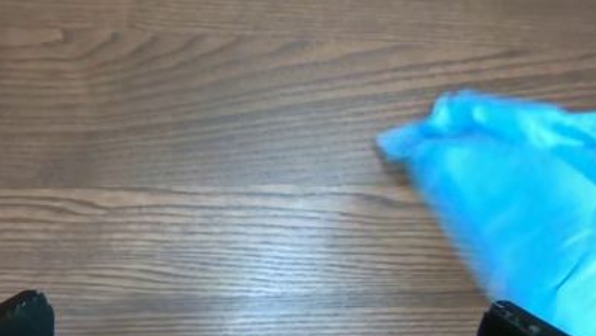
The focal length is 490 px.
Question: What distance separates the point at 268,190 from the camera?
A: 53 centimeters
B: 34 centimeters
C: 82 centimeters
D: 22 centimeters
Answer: B: 34 centimeters

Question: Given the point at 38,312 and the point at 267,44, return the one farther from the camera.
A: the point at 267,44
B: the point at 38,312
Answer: A: the point at 267,44

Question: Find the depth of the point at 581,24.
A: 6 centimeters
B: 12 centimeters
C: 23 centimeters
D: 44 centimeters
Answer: D: 44 centimeters

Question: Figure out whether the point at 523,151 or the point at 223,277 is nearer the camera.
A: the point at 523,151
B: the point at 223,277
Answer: B: the point at 223,277

